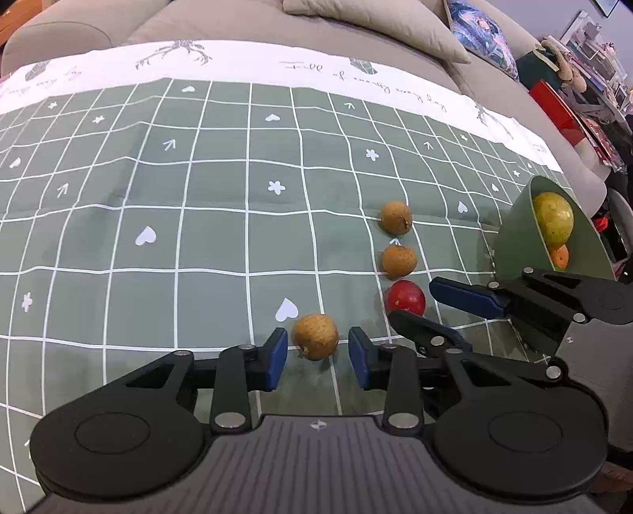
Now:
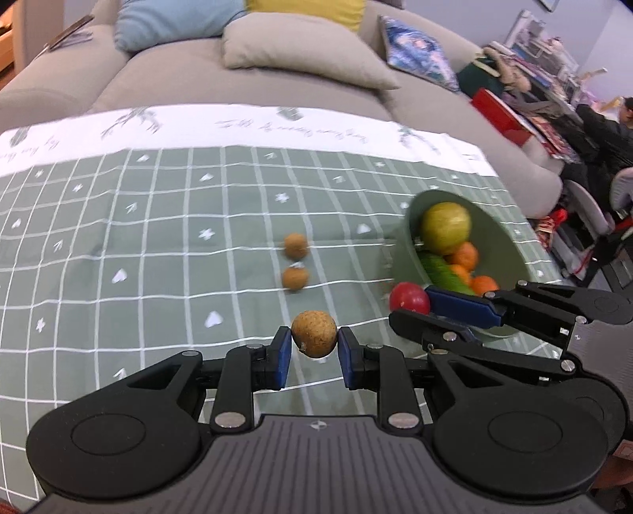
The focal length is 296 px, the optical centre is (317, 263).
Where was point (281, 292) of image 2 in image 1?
[380, 277]
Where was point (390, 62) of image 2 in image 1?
[455, 37]
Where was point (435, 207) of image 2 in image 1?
[541, 196]
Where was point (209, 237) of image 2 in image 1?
[279, 192]
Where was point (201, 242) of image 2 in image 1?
[270, 198]
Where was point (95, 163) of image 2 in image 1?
[124, 93]
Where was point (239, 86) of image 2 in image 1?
[303, 32]
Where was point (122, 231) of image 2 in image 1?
[154, 174]
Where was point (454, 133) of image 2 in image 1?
[521, 121]
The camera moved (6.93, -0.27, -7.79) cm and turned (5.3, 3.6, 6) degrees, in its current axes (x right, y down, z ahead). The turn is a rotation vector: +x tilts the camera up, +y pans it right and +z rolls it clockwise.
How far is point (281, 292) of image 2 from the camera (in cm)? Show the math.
Match in image 1: (380, 277)
Lens distortion: small
With the camera's turn undone = (380, 277) rotated by (-5.3, -3.6, -6) degrees = (364, 299)
Disparity in x = 364 − 281 = 83 px
Pixels from centre = 364 − 317 = 47 px
Depth = (focal length × move right − pixels from centre × move ahead) ÷ disparity = (296 × 6.93 − 47 × (-7.79)) ÷ 83 = (2051.28 − (-366.13)) ÷ 83 = 2417.41 ÷ 83 = 29.1 cm
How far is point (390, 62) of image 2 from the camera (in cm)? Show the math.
Match in image 1: (455, 37)
Lens distortion: too large to triangulate
Depth ≈ 85.0 cm
